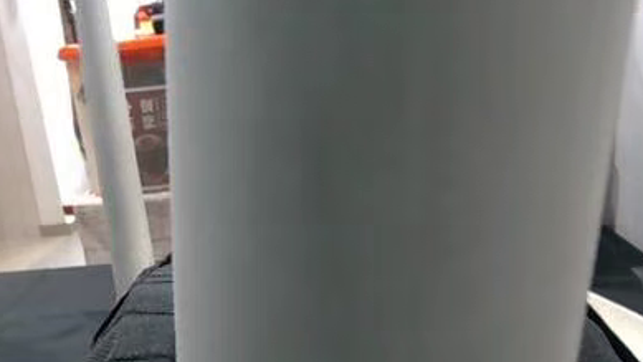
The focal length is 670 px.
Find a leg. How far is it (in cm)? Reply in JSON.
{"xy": [400, 199], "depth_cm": 5.4}
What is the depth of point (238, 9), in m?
0.054
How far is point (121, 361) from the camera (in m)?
0.069
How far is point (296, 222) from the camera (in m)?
0.055
